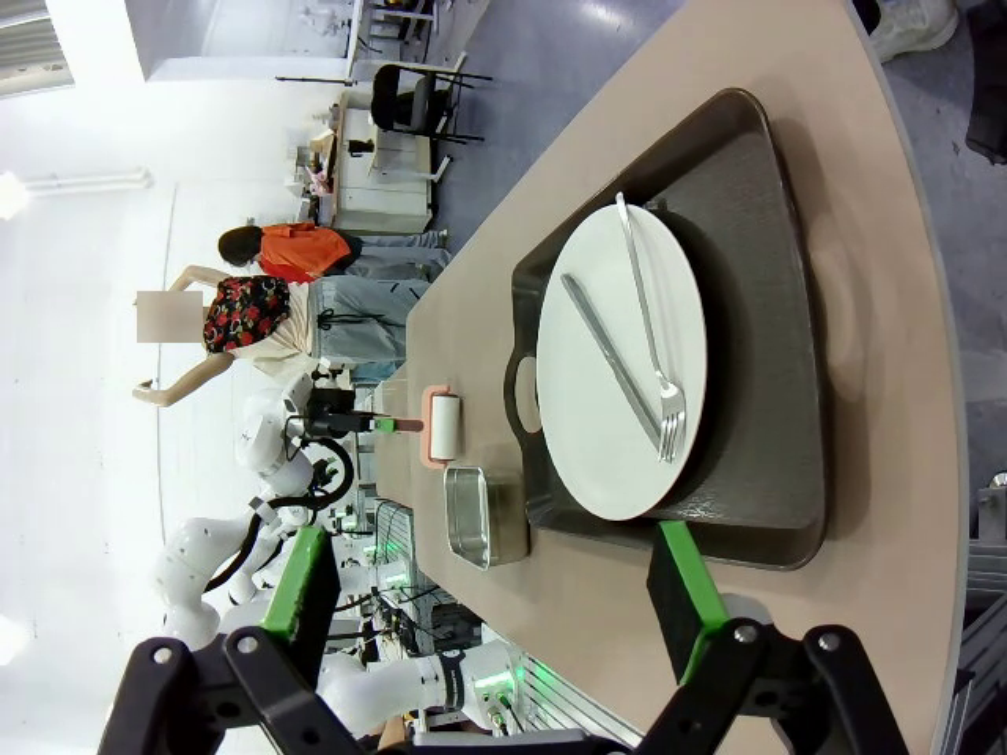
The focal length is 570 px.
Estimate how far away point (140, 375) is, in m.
4.084
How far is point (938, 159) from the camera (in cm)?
82.6
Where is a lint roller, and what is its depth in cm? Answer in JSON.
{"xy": [442, 430], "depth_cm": 89.8}
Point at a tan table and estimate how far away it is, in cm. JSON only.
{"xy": [897, 551], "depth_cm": 23.5}
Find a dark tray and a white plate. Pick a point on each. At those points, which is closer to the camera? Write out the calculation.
Dark tray: at (763, 236), depth ≈ 32.2 cm
White plate: at (606, 395), depth ≈ 48.5 cm
Comparison: 32.2 < 48.5
Answer: dark tray
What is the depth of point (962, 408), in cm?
20.8
